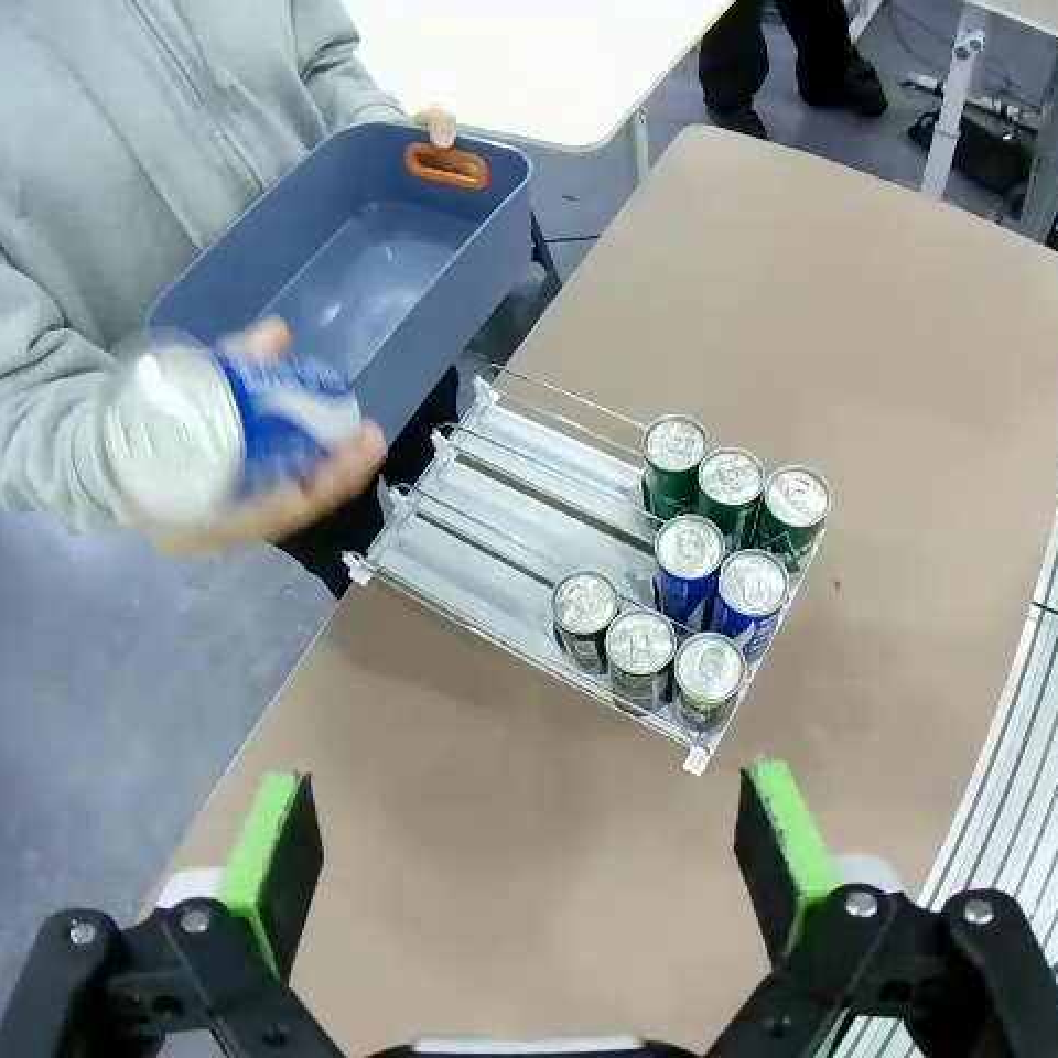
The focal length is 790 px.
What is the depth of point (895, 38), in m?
2.45
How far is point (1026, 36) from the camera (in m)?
2.38
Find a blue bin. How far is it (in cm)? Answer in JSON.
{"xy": [386, 247], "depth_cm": 68.7}
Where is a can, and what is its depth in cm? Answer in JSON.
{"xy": [691, 541], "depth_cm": 57.7}
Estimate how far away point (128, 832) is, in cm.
157.3
